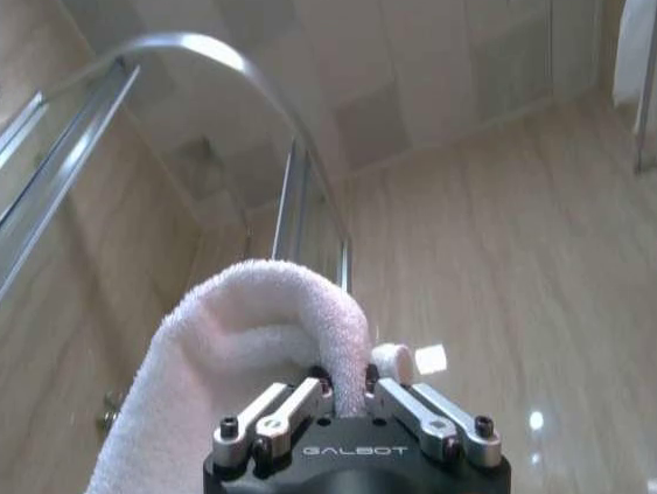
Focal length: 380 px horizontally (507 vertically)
The spot at (100,235) has a depth from the camera of 1.42 m.
For the spot at (624,264) versus the spot at (417,237), the deeper object is the spot at (417,237).
Measured in 3D, the distance from the spot at (264,237) to the spot at (295,153) is 0.57 m.
For the spot at (218,247) versus the spot at (295,153), the deeper object is the spot at (218,247).
The spot at (264,237) sits 1.76 m from the camera.
The spot at (528,488) lies at roughly 0.89 m from the camera.
